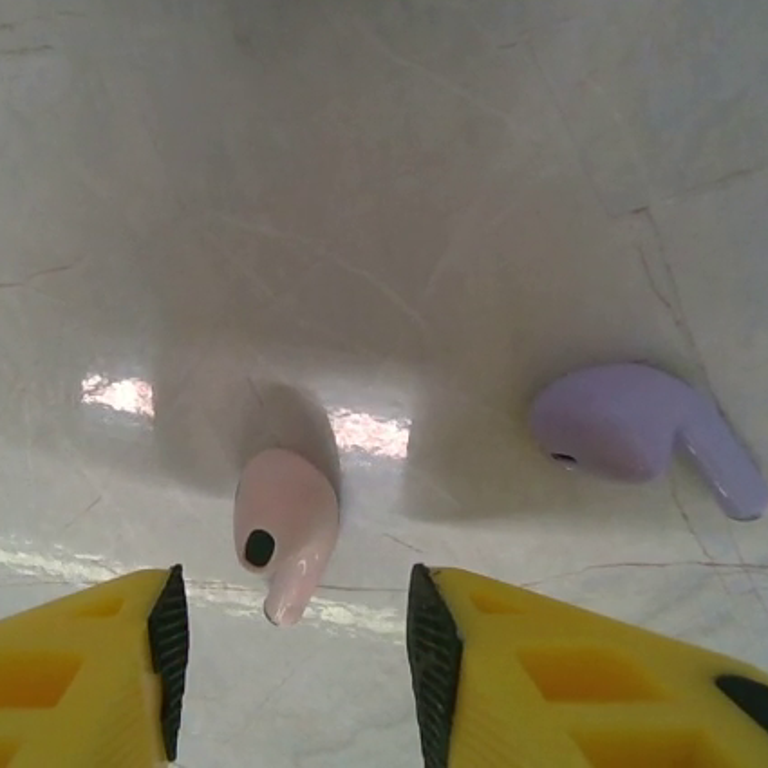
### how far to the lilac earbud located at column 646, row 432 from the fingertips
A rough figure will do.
5 centimeters

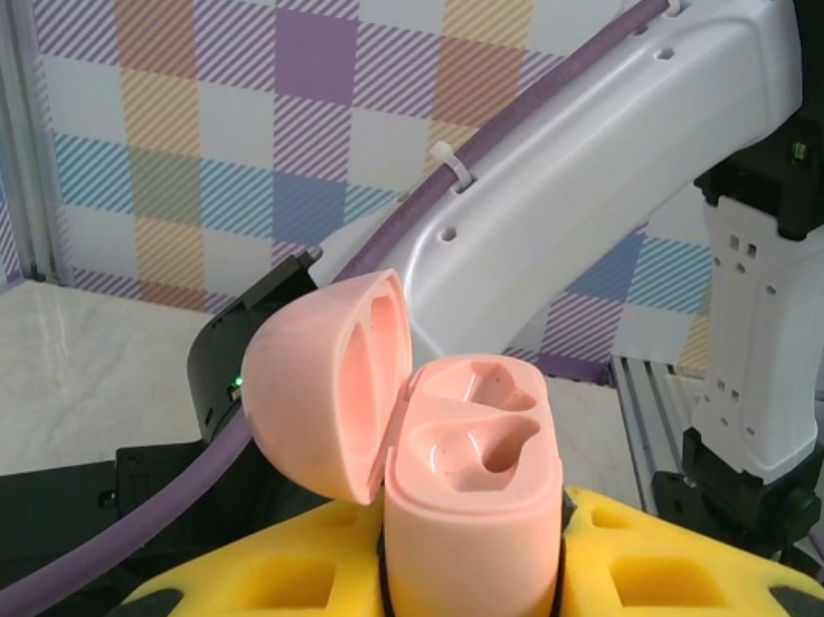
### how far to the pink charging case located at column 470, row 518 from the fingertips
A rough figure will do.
3 centimeters

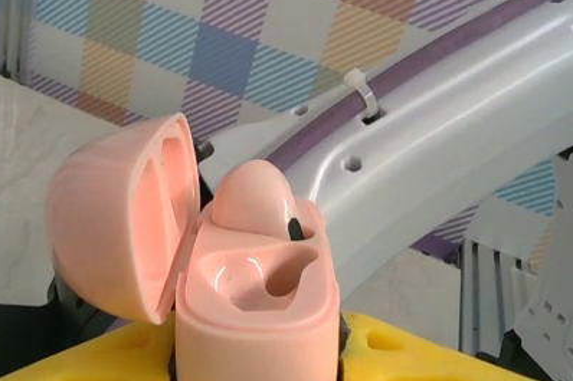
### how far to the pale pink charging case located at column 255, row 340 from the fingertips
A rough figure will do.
4 centimeters

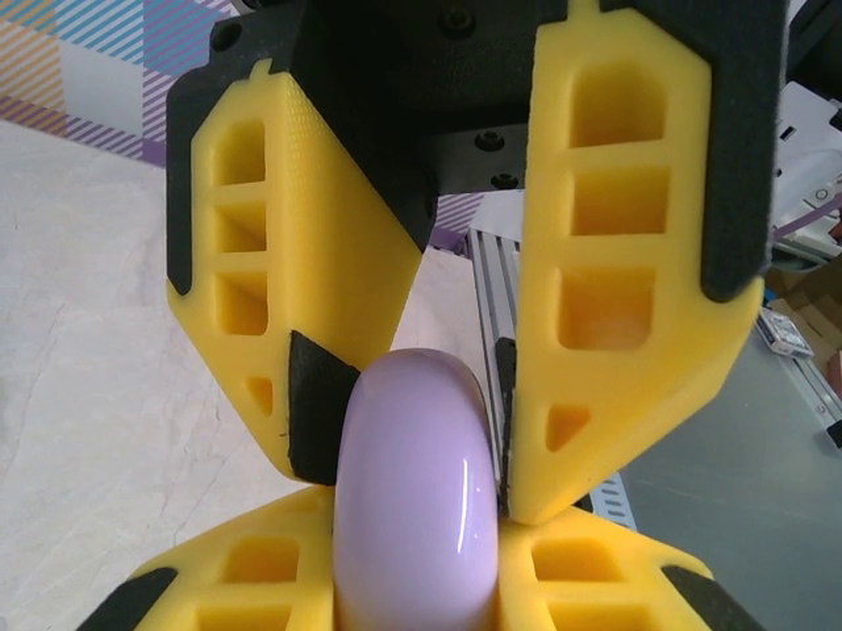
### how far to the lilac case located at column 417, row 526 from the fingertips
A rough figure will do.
4 centimeters

